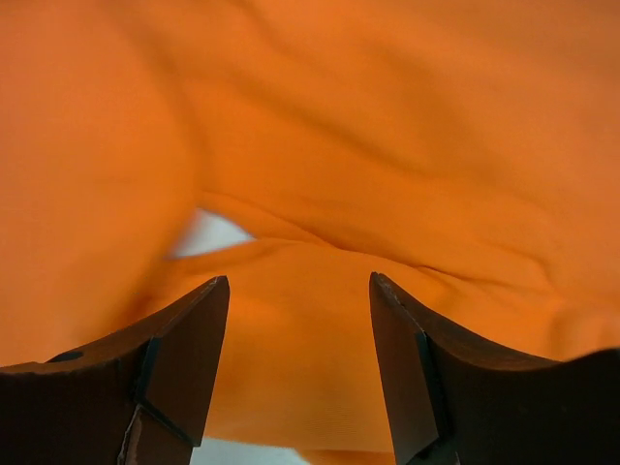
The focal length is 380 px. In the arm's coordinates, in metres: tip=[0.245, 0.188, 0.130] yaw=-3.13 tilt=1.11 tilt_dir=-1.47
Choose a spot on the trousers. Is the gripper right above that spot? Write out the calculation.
Trousers: pixel (319, 173)
Going straight down, the gripper lands at: (331, 299)
Gap right in the image ≈ -0.006 m
Gap up in the image ≈ 0.085 m
Image right, in the arm's axes = (cos(yaw), sin(yaw)) = (cos(-3.13), sin(-3.13)) = (-1.000, -0.012)
Image up, in the arm's axes = (-sin(yaw), cos(yaw)) = (0.012, -1.000)
Move = gap right · image right + gap up · image up = -0.006 · (-1.000, -0.012) + 0.085 · (0.012, -1.000) = (0.007, -0.085) m
Goal = tip + move = (0.245, 0.188) + (0.007, -0.085) = (0.252, 0.103) m
Length of the move = √(0.007² + (-0.085)²) = 0.085 m
Lined up (within 0.02 m)? 0.085 ≥ 0.02, so no
